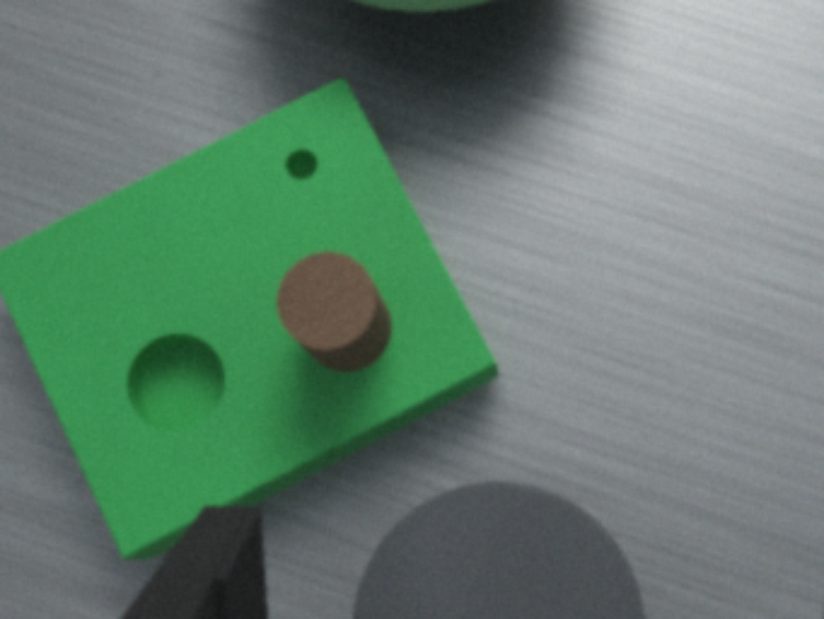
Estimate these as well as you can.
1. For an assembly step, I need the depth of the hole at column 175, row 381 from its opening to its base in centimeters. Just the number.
0.8
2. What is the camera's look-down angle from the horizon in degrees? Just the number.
75
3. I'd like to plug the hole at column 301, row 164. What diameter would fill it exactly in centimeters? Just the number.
0.7
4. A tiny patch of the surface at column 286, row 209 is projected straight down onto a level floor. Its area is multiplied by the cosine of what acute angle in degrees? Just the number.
0
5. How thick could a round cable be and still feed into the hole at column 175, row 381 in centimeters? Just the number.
2.0
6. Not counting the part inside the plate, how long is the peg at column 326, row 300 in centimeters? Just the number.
2.4
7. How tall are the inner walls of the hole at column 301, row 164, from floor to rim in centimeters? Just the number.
0.5
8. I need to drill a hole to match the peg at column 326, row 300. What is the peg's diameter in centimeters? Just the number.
1.8
